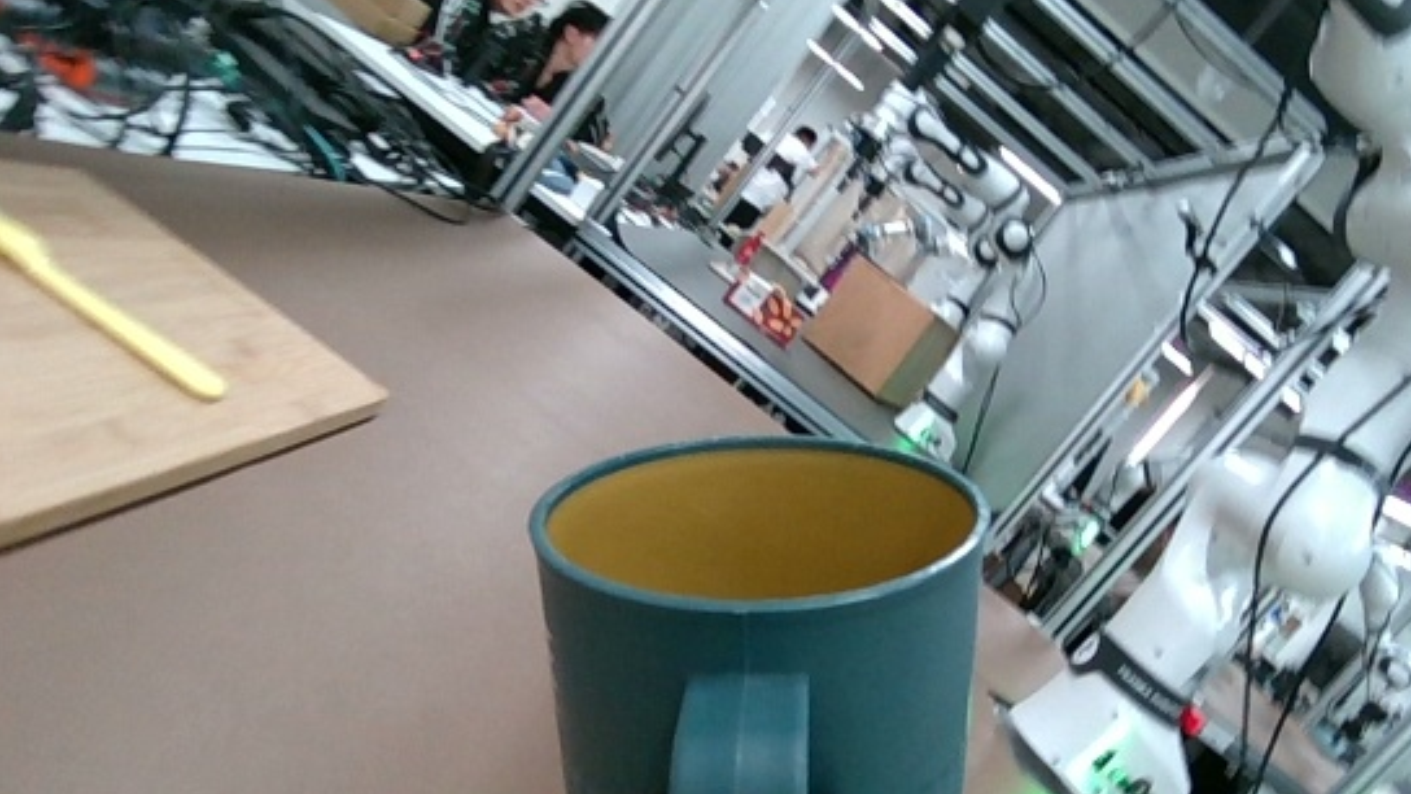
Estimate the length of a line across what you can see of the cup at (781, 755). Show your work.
Physical size ≈ 6.8 cm
Edges: (565, 785), (966, 731)
Apparent size = √((966 - 565)² + (785 - 731)²) = 405 px
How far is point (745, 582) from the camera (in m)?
0.204
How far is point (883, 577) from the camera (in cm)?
20.2
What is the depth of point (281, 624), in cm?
43.4
